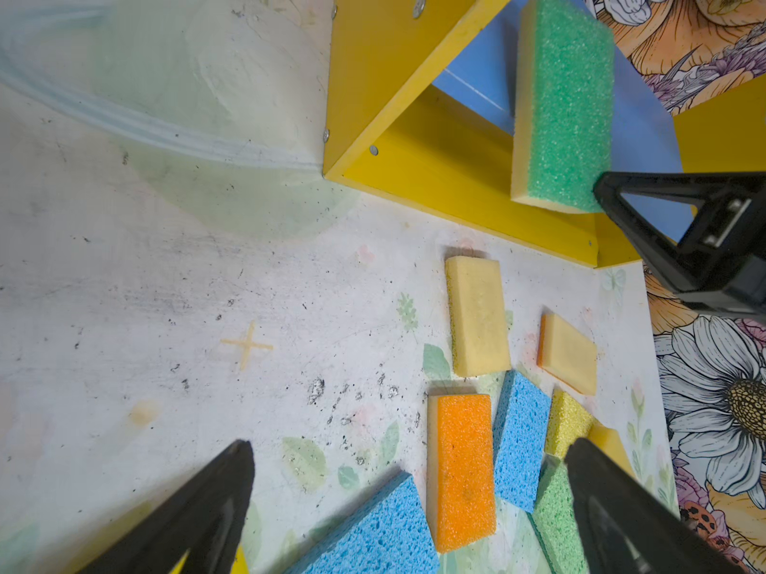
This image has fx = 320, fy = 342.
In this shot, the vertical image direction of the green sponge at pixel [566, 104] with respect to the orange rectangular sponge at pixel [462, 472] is up.
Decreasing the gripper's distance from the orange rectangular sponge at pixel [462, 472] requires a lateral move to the right.
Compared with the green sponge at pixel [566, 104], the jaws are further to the left in the image.
